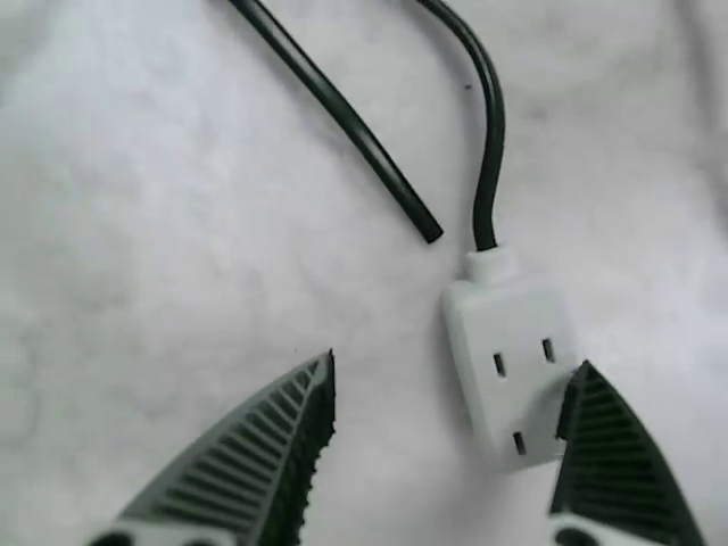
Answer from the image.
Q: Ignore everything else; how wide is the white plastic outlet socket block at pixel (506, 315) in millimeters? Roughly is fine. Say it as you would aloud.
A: Twenty-eight millimetres.
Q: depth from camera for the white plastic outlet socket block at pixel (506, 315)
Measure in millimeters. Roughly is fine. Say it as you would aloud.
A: One hundred twenty-two millimetres.
